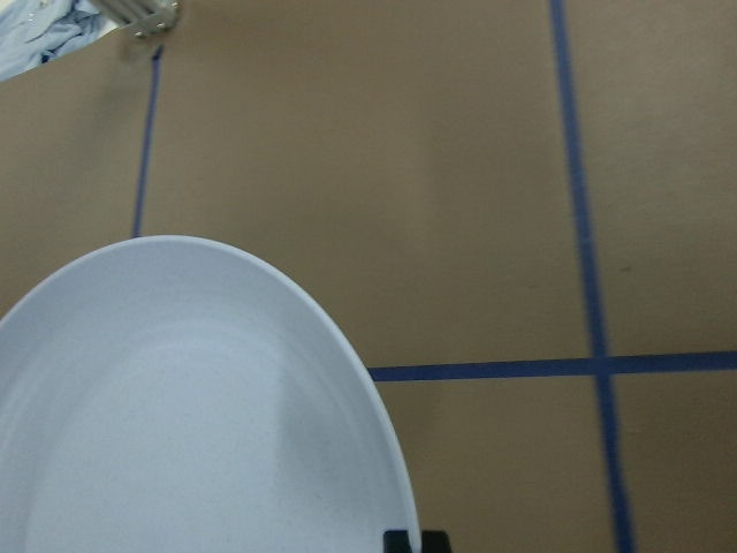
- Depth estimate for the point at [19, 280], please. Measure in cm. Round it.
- The camera is 57cm from the point at [19, 280].
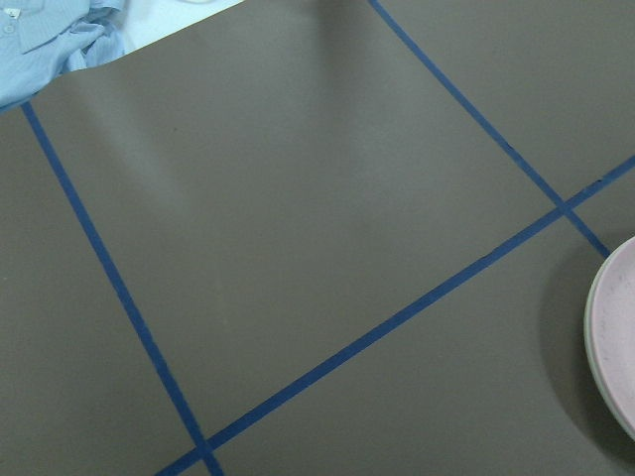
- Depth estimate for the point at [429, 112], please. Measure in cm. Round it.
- The camera is 49cm from the point at [429, 112].
